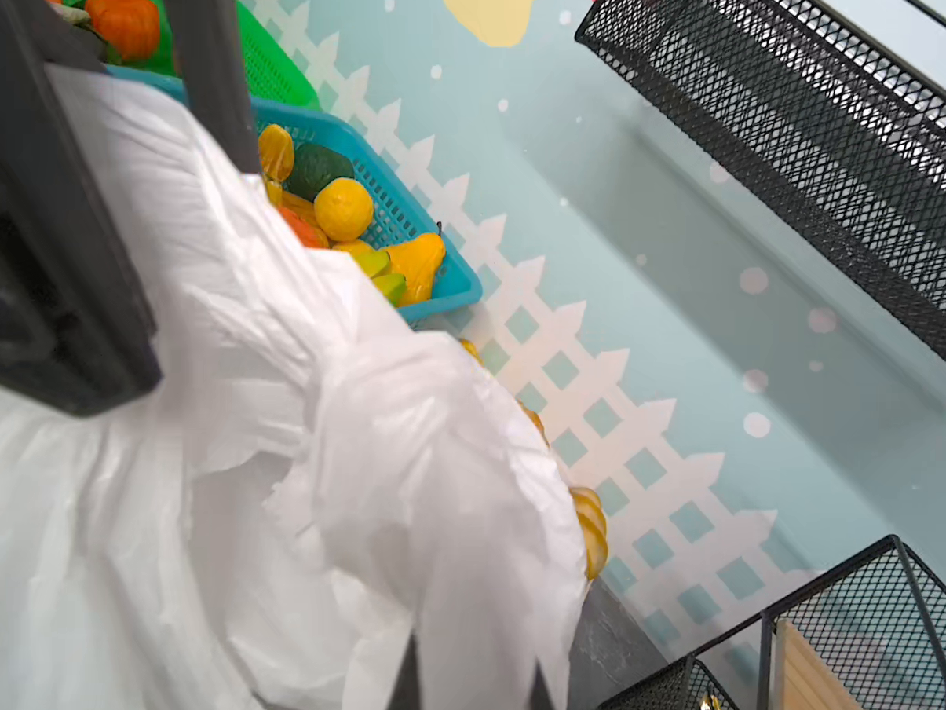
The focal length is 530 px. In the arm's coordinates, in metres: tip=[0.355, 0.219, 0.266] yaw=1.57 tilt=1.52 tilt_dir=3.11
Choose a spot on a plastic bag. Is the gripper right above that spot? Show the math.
Plastic bag: pixel (5, 629)
Going straight down, the gripper lands at: (327, 707)
Offset right in the image: about -0.063 m
Offset up in the image: about -0.004 m
Image right, in the arm's axes = (cos(yaw), sin(yaw)) = (cos(1.57), sin(1.57)) = (0.001, 1.000)
Image up, in the arm's axes = (-sin(yaw), cos(yaw)) = (-1.000, 0.001)
Move = offset right * image right + offset up * image up = -0.063 * (0.001, 1.000) + (-0.004) * (-1.000, 0.001) = (0.004, -0.063) m
Goal = tip + move = (0.355, 0.219) + (0.004, -0.063) = (0.359, 0.156) m
Distance to move = sqrt(0.004^2 + (-0.063)^2) = 0.063 m
Lined up (within 0.02 m)? 0.063 >= 0.02, so no
